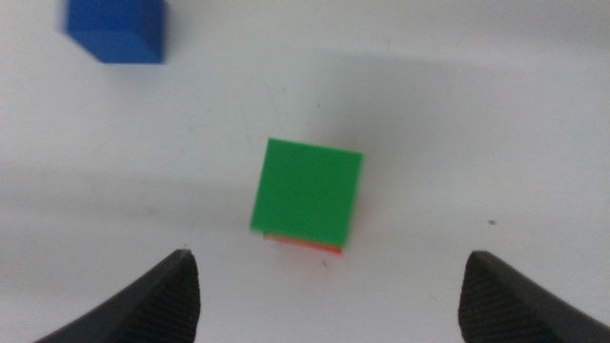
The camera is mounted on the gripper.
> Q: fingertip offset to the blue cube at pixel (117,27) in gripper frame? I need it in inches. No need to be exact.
5 inches left, 2 inches up, 8 inches forward
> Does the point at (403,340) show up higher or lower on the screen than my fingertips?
lower
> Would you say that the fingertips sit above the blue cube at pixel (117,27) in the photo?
no
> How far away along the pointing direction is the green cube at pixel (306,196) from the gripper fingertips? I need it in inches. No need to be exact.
4 inches
